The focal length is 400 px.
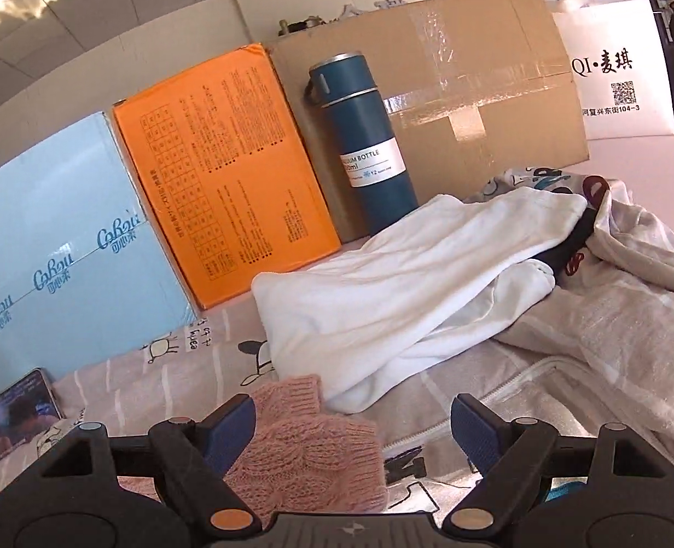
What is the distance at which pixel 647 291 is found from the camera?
0.485 ft

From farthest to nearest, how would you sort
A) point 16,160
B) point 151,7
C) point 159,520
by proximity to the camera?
point 151,7
point 16,160
point 159,520

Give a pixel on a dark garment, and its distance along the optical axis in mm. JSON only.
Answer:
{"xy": [565, 253], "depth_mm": 238}

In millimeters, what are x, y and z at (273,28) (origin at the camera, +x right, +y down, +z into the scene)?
(-643, -2444, 3511)

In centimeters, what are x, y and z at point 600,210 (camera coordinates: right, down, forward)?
(16.8, -4.4, 22.1)

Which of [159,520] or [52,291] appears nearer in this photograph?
[159,520]

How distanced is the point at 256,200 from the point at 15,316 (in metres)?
0.32

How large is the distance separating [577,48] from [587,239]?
0.51 m

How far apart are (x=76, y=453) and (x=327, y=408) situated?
0.17 meters

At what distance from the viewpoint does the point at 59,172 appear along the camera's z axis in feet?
1.16

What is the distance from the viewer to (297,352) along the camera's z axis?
0.26m

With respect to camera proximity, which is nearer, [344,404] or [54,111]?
[344,404]

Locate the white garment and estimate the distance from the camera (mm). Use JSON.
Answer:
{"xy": [418, 289], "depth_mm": 275}

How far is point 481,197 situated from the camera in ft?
1.37

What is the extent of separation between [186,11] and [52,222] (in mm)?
4049

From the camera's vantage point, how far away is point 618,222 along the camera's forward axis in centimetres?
23.1

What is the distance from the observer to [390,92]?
1.548 ft

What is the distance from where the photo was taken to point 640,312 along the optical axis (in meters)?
0.14

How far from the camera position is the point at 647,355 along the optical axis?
0.13 meters
